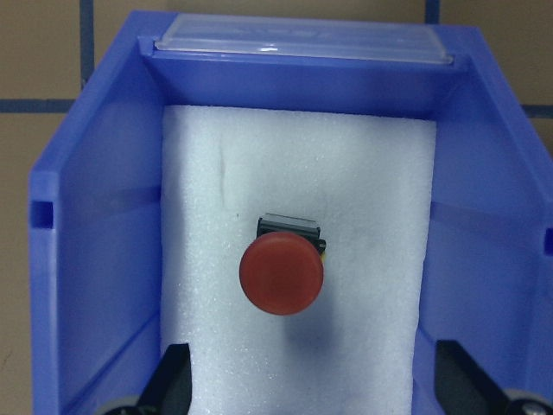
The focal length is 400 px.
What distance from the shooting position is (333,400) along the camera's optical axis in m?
0.26

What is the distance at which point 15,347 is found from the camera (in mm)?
301

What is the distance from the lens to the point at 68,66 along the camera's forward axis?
0.913 ft

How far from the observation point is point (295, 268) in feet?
0.58

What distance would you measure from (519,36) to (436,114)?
9.5cm

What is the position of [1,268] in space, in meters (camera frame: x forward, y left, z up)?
(0.295, 0.205, -0.044)

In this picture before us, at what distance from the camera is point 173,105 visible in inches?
9.90

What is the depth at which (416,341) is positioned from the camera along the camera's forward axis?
256 mm

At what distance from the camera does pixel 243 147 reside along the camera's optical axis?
9.86 inches

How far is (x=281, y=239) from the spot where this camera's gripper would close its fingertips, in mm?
48

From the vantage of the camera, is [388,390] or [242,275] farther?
[388,390]

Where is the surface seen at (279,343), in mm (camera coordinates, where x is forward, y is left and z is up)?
(260, 0, -87)

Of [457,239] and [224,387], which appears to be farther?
[224,387]

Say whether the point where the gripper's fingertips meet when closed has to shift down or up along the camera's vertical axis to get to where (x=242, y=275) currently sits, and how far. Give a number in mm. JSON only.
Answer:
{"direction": "up", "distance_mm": 28}

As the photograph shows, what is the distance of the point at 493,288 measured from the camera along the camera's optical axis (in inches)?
6.92

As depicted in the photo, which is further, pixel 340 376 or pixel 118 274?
pixel 340 376

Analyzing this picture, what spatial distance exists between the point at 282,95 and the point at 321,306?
0.13 metres

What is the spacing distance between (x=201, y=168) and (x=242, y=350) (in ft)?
0.40

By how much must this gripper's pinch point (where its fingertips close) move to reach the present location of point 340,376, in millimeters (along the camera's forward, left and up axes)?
(102, -28, -52)

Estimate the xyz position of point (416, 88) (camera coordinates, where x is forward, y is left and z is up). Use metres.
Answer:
(0.226, -0.077, 0.068)

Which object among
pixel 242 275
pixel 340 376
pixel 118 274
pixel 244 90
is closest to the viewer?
pixel 242 275

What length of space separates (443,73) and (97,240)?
7.57 inches

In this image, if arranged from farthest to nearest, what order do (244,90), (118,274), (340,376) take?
(340,376) → (244,90) → (118,274)

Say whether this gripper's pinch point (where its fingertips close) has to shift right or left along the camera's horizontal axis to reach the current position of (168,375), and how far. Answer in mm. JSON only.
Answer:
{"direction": "left", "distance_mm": 46}

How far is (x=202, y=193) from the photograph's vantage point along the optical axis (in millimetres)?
253

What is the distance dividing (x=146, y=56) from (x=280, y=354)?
0.20 meters

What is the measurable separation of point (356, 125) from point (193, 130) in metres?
0.10
